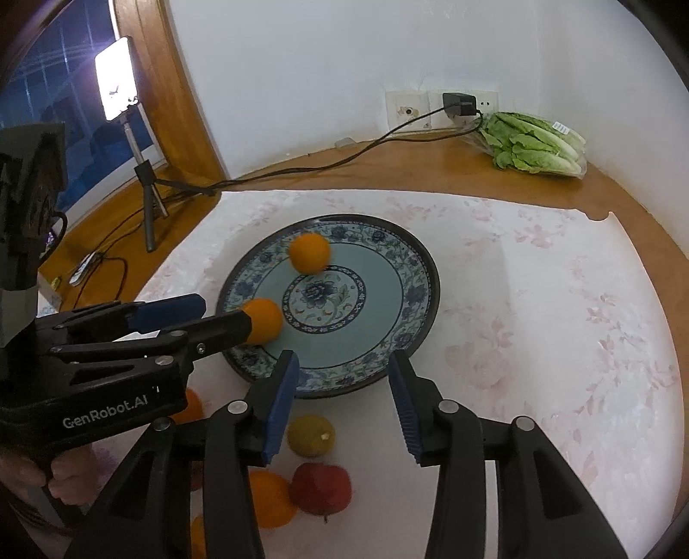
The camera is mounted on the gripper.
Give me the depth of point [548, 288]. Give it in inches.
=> 6.9 inches.
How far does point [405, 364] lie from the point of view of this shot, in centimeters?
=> 10.3 centimeters.
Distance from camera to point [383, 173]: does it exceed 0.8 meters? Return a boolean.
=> False
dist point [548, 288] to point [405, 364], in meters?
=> 0.168 meters.
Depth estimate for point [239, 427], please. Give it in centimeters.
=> 6.7 centimeters.
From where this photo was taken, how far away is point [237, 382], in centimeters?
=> 17.5 centimeters.
